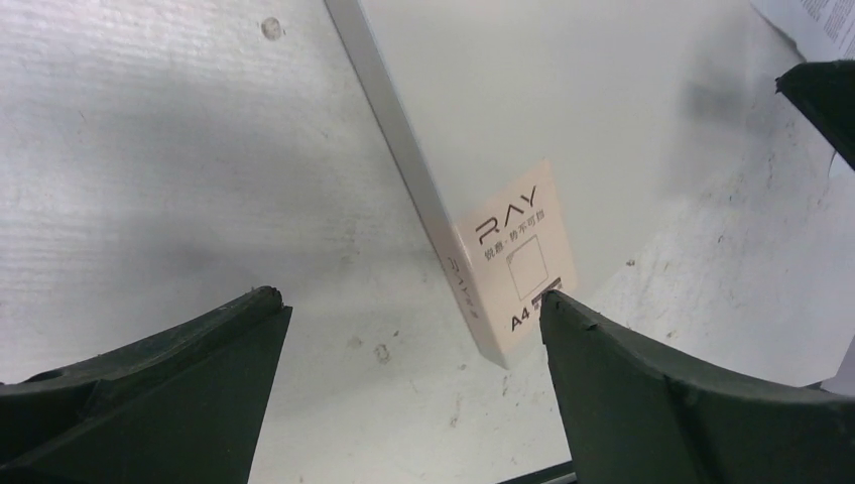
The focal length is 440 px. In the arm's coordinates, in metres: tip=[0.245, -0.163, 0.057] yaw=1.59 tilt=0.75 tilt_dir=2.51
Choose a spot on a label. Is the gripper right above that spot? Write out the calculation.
Label: pixel (511, 234)
Going straight down, the gripper lands at: (360, 257)
Error right in the image ≈ 0.066 m
Error up in the image ≈ 0.006 m
Image right, in the arm's axes = (cos(yaw), sin(yaw)) = (cos(1.59), sin(1.59)) = (-0.019, 1.000)
Image up, in the arm's axes = (-sin(yaw), cos(yaw)) = (-1.000, -0.019)
Move = error right × image right + error up × image up = 0.066 × (-0.019, 1.000) + 0.006 × (-1.000, -0.019) = (-0.007, 0.066) m
Target = tip + move = (0.245, -0.163) + (-0.007, 0.066) = (0.238, -0.097) m
Length of the move = √((-0.007)² + 0.066²) = 0.066 m
Lined up (within 0.02 m)? 0.066 ≥ 0.02, so no
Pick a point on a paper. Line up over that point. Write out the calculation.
Paper: pixel (824, 32)
Going straight down, the gripper lands at: (360, 257)
Error right in the image ≈ 0.347 m
Error up in the image ≈ 0.112 m
Image right, in the arm's axes = (cos(yaw), sin(yaw)) = (cos(1.59), sin(1.59)) = (-0.019, 1.000)
Image up, in the arm's axes = (-sin(yaw), cos(yaw)) = (-1.000, -0.019)
Move = error right × image right + error up × image up = 0.347 × (-0.019, 1.000) + 0.112 × (-1.000, -0.019) = (-0.119, 0.345) m
Target = tip + move = (0.245, -0.163) + (-0.119, 0.345) = (0.126, 0.182) m
Length of the move = √((-0.119)² + 0.345²) = 0.365 m
Lined up before the move (within 0.02 m)? 0.365 ≥ 0.02, so no
